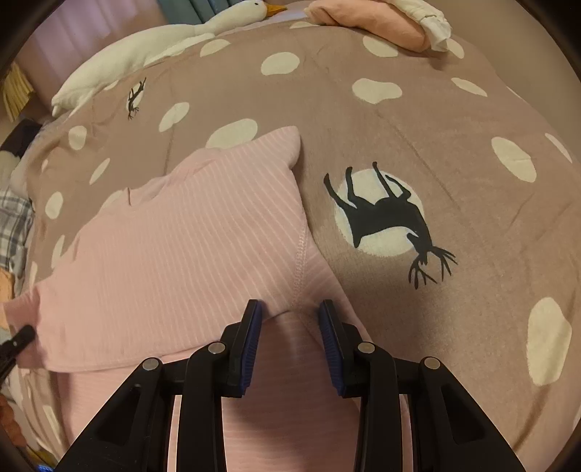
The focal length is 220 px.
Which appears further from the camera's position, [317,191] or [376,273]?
[317,191]

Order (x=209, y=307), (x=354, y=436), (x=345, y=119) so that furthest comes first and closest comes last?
(x=345, y=119)
(x=209, y=307)
(x=354, y=436)

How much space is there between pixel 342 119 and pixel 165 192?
19.2cm

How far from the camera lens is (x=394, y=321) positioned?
0.371ft

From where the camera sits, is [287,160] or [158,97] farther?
[158,97]

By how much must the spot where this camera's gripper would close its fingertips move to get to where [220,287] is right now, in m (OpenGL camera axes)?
(-0.045, 0.013, -0.007)

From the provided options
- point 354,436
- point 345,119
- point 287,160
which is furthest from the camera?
point 345,119

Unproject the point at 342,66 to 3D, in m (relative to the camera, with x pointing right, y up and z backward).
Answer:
(0.079, 0.278, -0.250)

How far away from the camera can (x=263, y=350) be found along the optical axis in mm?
119

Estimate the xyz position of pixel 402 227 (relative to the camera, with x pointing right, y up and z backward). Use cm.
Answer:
(7.4, 1.5, -13.5)

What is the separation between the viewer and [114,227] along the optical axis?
0.20 meters

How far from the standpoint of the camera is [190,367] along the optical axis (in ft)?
0.21

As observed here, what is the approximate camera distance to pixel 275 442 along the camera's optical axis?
0.306ft

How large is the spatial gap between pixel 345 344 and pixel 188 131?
31.6cm

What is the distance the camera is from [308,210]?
0.16 m

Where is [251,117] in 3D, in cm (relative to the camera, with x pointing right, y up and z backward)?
(-4.7, 15.8, -23.3)

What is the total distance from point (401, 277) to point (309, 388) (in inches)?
3.28

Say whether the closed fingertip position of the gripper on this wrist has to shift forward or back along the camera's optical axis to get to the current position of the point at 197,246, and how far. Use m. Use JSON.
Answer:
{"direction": "forward", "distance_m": 0.023}

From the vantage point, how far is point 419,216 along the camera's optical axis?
0.14m

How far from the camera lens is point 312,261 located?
0.13 meters

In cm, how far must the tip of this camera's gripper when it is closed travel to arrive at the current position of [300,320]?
0.9

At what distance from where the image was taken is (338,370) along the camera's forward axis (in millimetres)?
71

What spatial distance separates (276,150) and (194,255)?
10.1 cm

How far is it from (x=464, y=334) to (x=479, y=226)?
8.1cm

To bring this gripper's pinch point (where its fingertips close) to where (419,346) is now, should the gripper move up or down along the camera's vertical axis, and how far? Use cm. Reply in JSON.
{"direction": "down", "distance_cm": 1.8}

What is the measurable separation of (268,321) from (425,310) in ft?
0.31
